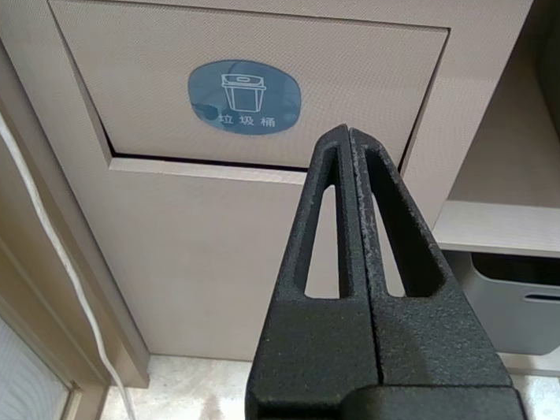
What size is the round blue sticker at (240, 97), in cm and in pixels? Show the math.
Actual size: about 9.8 cm
Endpoints: (189, 97), (300, 97)
Size in the image = 300 - 189 = 111 px
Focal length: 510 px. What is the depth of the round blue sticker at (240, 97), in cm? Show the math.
Depth = focal length * actual size / size in the image = 510 * 9.8 / 111 = 45.0 cm
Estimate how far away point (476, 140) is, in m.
0.729
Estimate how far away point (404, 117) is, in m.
0.456
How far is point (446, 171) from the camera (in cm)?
49.7
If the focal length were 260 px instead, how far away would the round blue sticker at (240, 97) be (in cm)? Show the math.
Depth = focal length * actual size / size in the image = 260 * 9.8 / 111 = 23.0 cm
